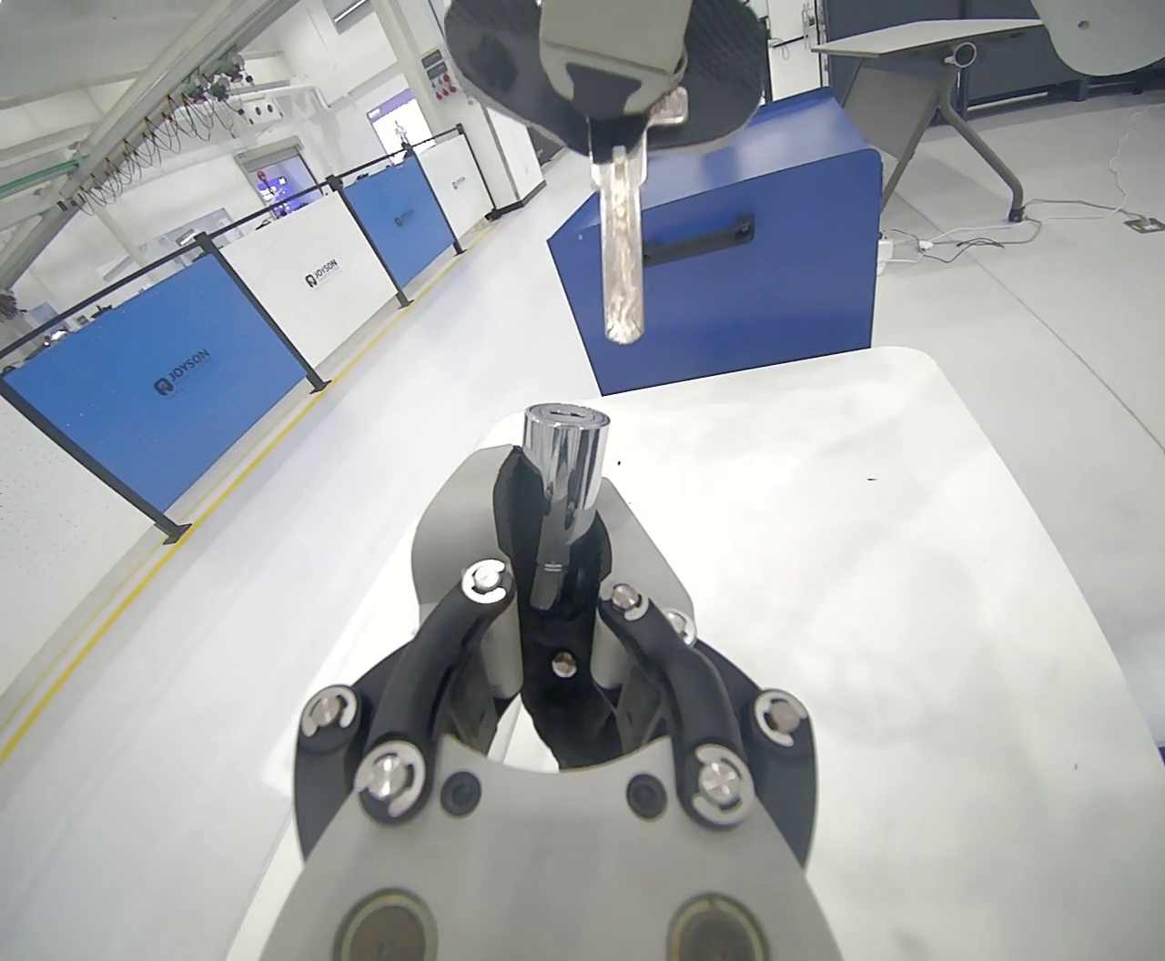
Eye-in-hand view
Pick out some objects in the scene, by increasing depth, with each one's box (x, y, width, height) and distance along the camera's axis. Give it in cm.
- blue box: [549, 90, 333, 304], 52.8 cm
- gray folding table: [814, 19, 228, 203], 159.6 cm
- blue partition panel: [5, 257, 299, 253], 258.2 cm
- white partition panel: [223, 194, 174, 171], 353.3 cm
- blue partition panel: [344, 156, 110, 131], 426.6 cm
- white partition panel: [418, 136, 75, 102], 488.7 cm
- white partition panel: [490, 110, 53, 89], 511.6 cm

